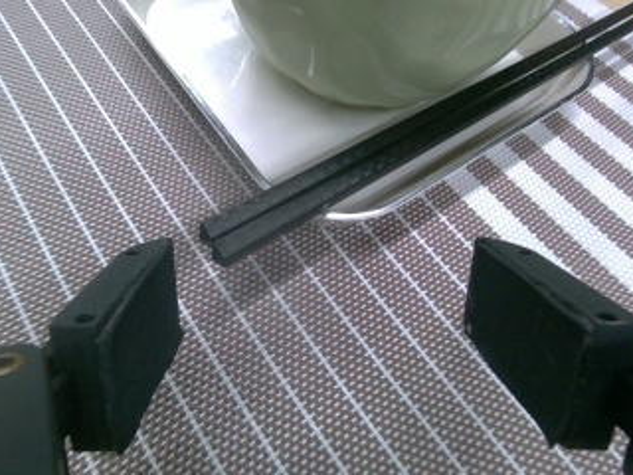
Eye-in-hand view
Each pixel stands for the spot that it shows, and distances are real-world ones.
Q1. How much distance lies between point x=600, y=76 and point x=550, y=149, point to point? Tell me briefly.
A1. Around 2.3 in.

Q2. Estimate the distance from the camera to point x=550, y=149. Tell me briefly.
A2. Somewhere near 6.9 in.

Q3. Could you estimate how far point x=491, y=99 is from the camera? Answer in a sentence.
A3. It's 6.2 in away.

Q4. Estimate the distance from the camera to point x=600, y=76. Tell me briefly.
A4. About 7.9 in from the camera.

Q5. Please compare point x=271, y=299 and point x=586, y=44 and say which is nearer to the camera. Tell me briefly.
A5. Point x=271, y=299, it seems.

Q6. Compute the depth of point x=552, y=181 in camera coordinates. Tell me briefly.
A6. Looks like 6.6 in.

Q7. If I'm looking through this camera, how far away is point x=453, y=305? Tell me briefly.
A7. About 5.4 in.

